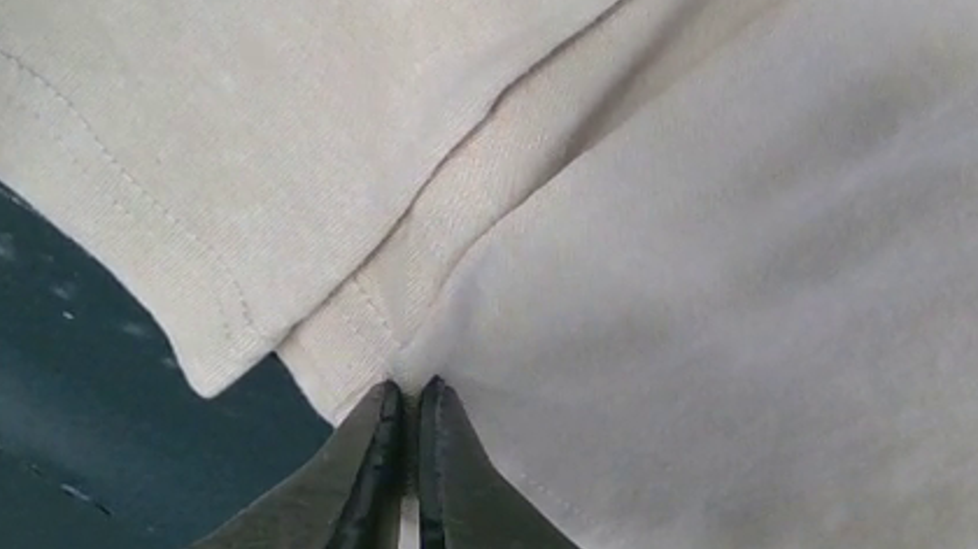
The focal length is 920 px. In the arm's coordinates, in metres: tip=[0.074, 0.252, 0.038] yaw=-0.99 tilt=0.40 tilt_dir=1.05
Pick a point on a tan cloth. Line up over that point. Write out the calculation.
Tan cloth: pixel (692, 98)
Going straight down, the gripper lands at: (434, 345)
Error right in the picture ≈ 0.040 m
Error up in the picture ≈ 0.046 m
Picture right, in the arm's axes = (cos(yaw), sin(yaw)) = (cos(-0.99), sin(-0.99)) = (0.549, -0.836)
Picture up, in the arm's axes = (-sin(yaw), cos(yaw)) = (0.836, 0.549)
Move = error right * picture right + error up * picture up = 0.040 * (0.549, -0.836) + 0.046 * (0.836, 0.549) = (0.060, -0.008) m
Goal = tip + move = (0.074, 0.252) + (0.060, -0.008) = (0.134, 0.244) m
Distance to move = sqrt(0.060^2 + (-0.008)^2) = 0.061 m
Lined up to begin with (within 0.02 m)? 0.061 >= 0.02, so no
